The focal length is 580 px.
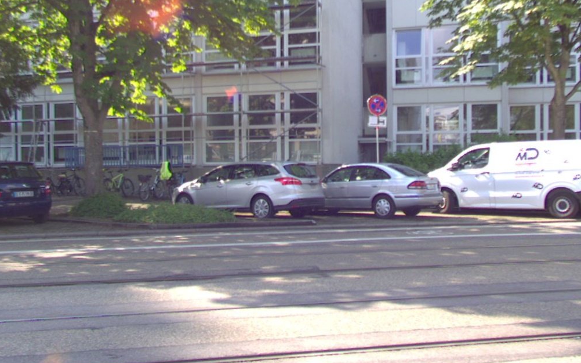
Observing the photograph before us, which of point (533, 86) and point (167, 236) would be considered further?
point (533, 86)

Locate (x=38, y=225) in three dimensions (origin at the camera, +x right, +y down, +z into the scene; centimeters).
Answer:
(-590, 101, 1362)

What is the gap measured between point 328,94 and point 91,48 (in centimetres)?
1025

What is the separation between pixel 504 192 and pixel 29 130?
855 inches

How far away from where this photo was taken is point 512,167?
14793mm

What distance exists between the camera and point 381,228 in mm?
12179

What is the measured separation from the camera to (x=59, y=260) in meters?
9.34

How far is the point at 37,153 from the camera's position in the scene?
982 inches

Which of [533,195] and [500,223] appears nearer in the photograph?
[500,223]

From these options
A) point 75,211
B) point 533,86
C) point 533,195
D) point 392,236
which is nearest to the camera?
point 392,236

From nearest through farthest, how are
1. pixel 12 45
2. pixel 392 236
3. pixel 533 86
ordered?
pixel 392 236, pixel 12 45, pixel 533 86

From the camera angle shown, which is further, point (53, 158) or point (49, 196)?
point (53, 158)

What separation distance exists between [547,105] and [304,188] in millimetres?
19587

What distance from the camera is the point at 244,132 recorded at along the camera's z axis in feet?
76.8

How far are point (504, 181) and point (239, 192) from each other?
6.85m

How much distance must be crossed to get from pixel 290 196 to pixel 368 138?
15.5 meters

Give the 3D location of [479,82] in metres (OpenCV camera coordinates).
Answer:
(9.02, -4.61, 27.33)

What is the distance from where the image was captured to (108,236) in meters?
12.2

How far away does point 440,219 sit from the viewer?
1354cm

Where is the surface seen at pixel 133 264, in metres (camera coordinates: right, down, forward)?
(-2.31, 1.18, 8.53)

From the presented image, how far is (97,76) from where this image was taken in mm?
14527

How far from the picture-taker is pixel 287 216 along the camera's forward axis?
44.7 feet

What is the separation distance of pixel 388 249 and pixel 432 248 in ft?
2.30
